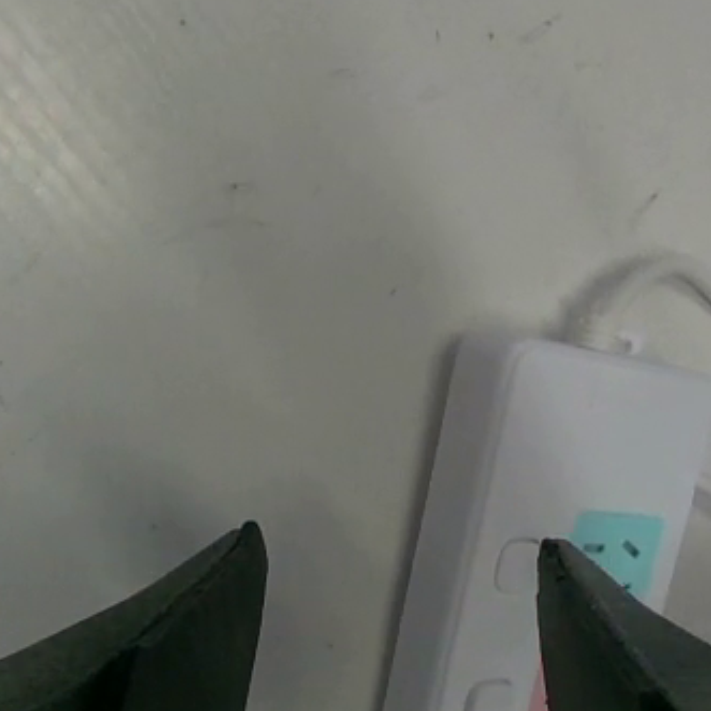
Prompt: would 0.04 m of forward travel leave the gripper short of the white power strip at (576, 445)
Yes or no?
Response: yes

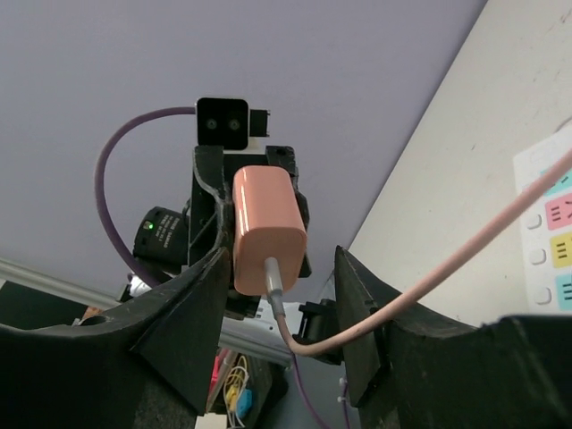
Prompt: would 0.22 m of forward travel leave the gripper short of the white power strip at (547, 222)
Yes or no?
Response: no

